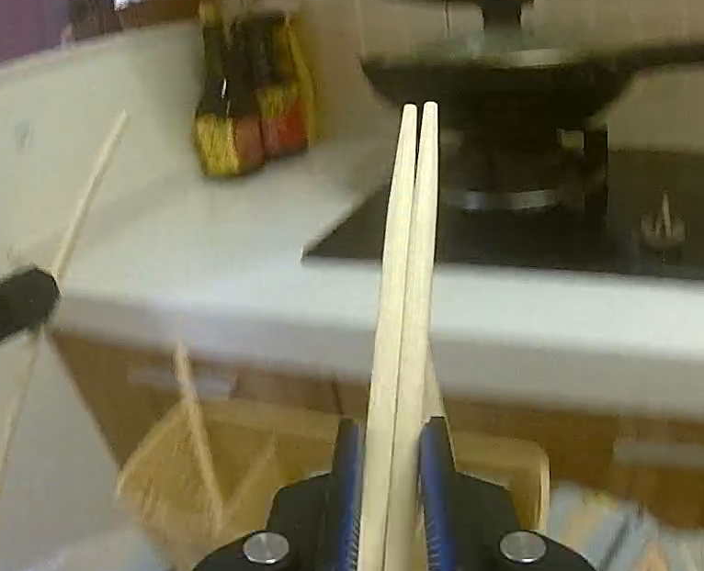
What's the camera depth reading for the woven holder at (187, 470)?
26.7 centimeters or so.
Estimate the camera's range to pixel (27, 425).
The depth is 59.8 centimeters.
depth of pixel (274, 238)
Close to 58.6 centimeters.
